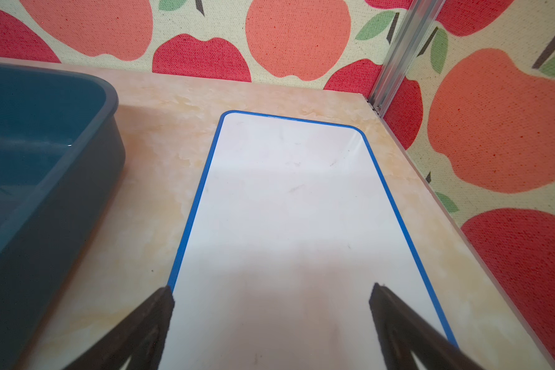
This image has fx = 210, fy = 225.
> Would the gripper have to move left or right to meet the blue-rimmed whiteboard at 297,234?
right
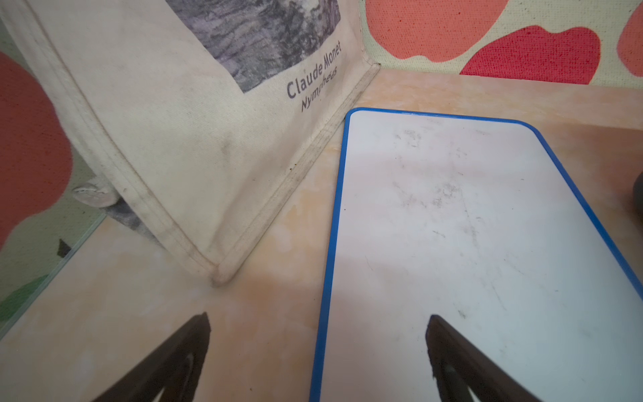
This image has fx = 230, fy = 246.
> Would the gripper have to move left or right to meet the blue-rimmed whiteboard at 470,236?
right
